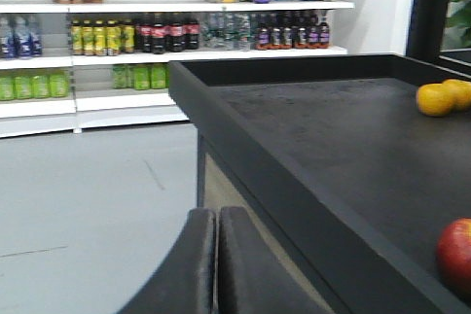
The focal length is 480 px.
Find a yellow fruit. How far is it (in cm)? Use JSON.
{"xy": [435, 98], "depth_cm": 110.9}
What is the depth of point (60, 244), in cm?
175.5
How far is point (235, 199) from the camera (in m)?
1.086
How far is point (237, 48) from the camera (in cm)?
313.4
